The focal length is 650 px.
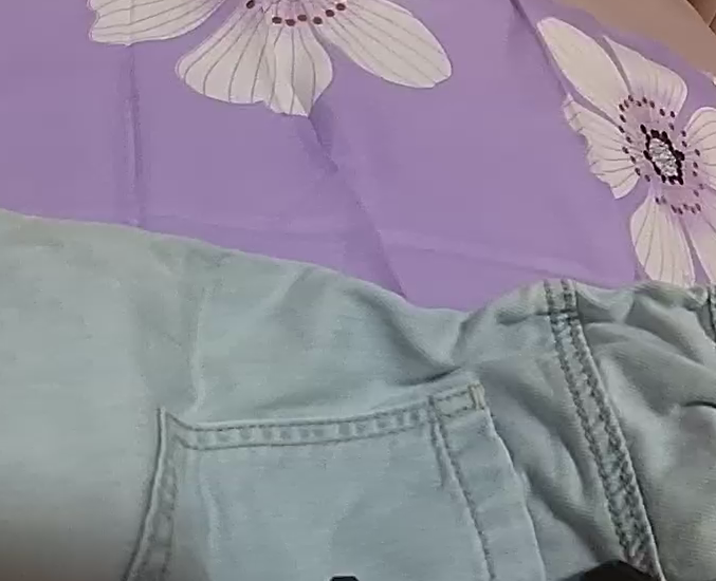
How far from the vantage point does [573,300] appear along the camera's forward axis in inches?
6.35

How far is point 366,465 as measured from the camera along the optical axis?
0.462 ft

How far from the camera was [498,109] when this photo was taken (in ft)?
1.21

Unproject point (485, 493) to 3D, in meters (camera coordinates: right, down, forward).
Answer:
(0.030, 0.044, 0.140)

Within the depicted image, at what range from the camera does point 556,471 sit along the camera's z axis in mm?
144

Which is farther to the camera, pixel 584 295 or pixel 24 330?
pixel 584 295

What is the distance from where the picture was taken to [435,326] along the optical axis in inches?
6.33

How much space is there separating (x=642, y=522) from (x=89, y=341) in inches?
4.94

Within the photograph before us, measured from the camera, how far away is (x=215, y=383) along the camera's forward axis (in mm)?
136

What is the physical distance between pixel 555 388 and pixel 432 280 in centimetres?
10.6

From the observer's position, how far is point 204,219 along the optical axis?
23.5 cm

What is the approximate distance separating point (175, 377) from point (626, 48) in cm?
48.7

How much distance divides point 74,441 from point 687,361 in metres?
0.14

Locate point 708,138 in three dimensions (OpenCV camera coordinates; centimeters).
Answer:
(29.1, -13.7, 47.3)

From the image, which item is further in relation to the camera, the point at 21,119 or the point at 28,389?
the point at 21,119

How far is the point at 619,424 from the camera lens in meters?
0.15

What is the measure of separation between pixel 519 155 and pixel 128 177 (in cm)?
20.9

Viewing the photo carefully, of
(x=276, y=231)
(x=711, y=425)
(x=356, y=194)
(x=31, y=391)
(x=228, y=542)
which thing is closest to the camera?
(x=31, y=391)

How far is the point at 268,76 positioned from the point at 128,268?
228 millimetres

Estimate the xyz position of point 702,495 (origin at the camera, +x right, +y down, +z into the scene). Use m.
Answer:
(0.084, 0.042, 0.133)

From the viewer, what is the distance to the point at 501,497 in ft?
0.46

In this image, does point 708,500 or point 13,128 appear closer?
point 708,500

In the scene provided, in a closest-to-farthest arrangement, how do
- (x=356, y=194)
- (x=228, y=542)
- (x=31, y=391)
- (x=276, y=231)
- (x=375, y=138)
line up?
1. (x=31, y=391)
2. (x=228, y=542)
3. (x=276, y=231)
4. (x=356, y=194)
5. (x=375, y=138)
